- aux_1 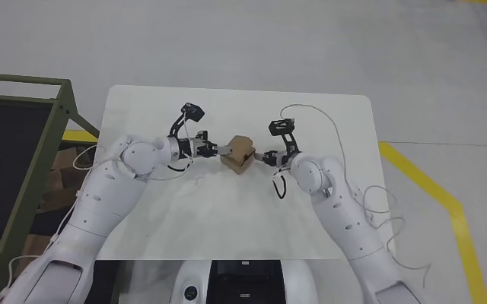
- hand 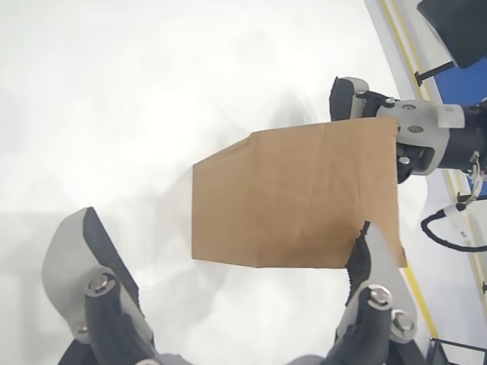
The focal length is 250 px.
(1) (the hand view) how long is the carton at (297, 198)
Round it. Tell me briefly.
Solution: Somewhere around 13 centimetres.
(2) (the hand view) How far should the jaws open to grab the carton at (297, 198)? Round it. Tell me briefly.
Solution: About 7 centimetres across.
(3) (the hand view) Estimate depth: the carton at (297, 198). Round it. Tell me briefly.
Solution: 13 centimetres from the camera.
